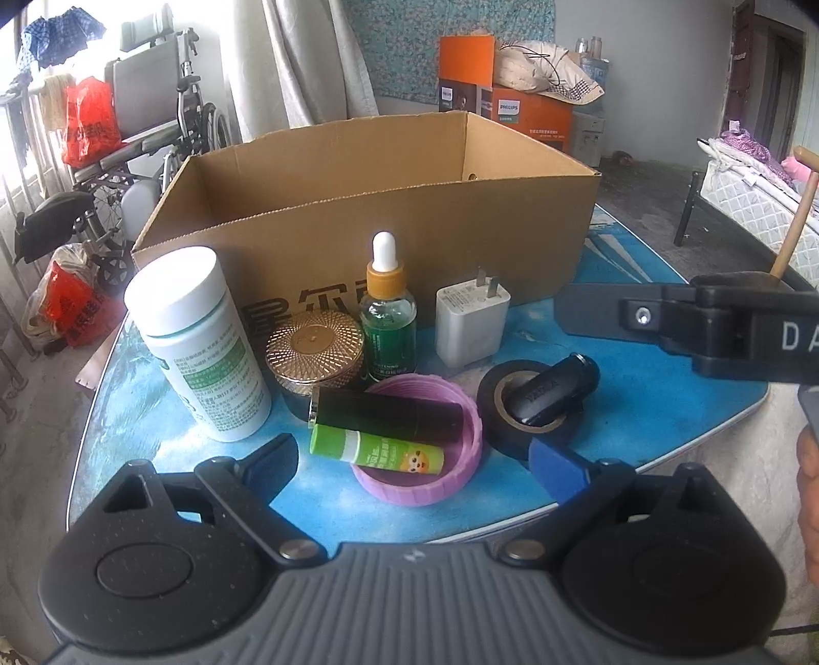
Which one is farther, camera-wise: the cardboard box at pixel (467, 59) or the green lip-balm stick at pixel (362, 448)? the cardboard box
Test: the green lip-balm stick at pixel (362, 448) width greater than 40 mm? no
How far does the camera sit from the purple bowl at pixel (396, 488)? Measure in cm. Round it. approximately 18 cm
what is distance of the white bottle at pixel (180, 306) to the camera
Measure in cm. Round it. approximately 15 cm
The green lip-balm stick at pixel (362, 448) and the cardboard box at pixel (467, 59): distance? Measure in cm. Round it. approximately 161 cm
